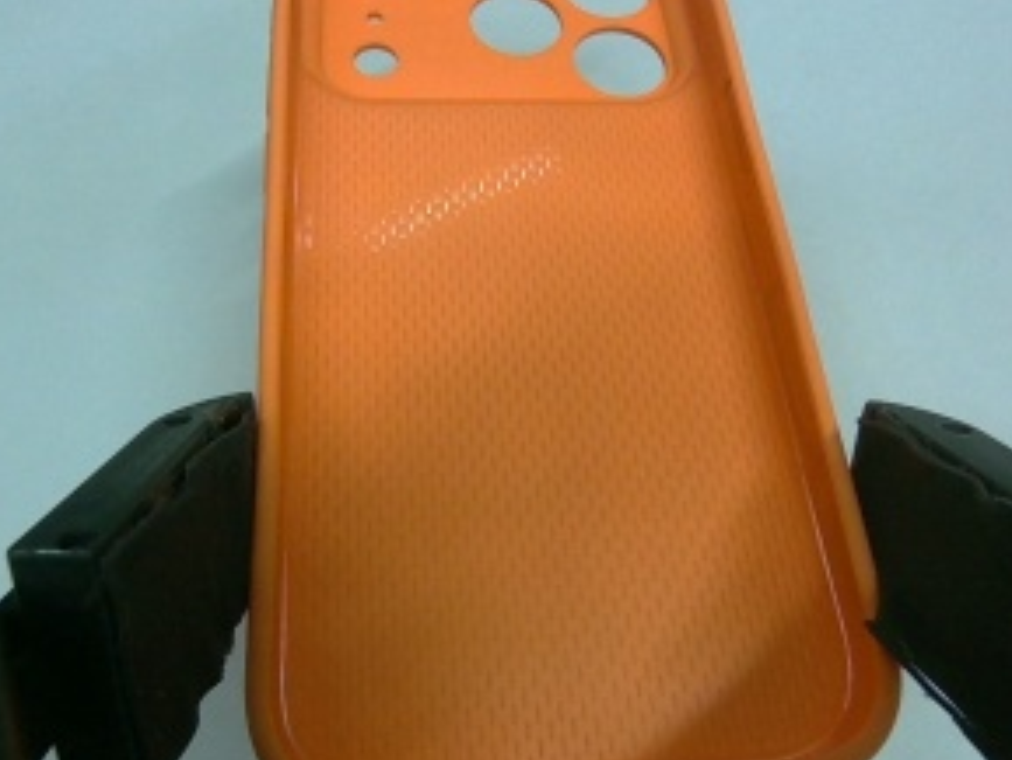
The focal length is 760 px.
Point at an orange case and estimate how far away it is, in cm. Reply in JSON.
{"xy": [562, 583], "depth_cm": 8.9}
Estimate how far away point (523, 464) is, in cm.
9.4
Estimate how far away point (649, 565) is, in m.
0.090
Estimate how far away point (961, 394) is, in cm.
15.8
